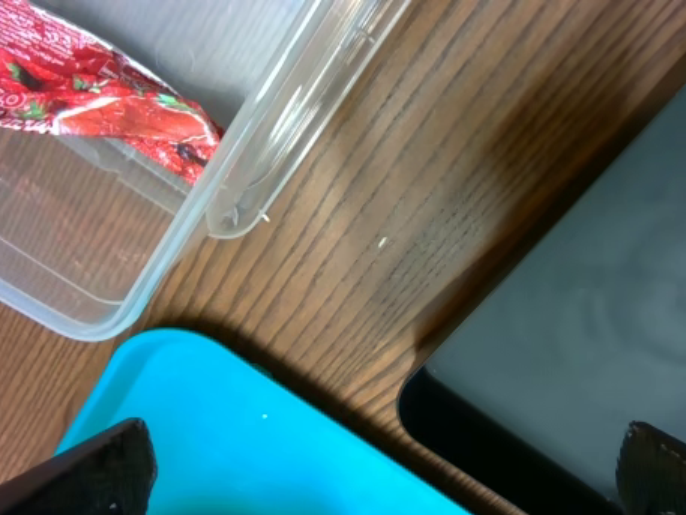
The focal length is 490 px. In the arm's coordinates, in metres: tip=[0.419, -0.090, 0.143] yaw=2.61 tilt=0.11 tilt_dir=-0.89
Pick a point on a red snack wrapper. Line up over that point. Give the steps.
Red snack wrapper: at (8, 66)
Spot straight below the gripper: (418, 224)
Gap right in the picture ≈ -0.162 m
Gap up in the picture ≈ 0.070 m
Picture right, in the arm's axes = (cos(yaw), sin(yaw)) = (cos(2.61), sin(2.61)) = (-0.862, 0.507)
Picture up, in the arm's axes = (-sin(yaw), cos(yaw)) = (-0.507, -0.862)
Move = gap right × picture right + gap up × picture up = -0.162 × (-0.862, 0.507) + 0.070 × (-0.507, -0.862) = (0.104, -0.142) m
Goal = tip + move = (0.419, -0.090) + (0.104, -0.142) = (0.523, -0.232) m
Length of the move = √(0.104² + (-0.142)²) = 0.176 m
Lined up before moving (within 0.02 m)? 0.176 ≥ 0.02, so no
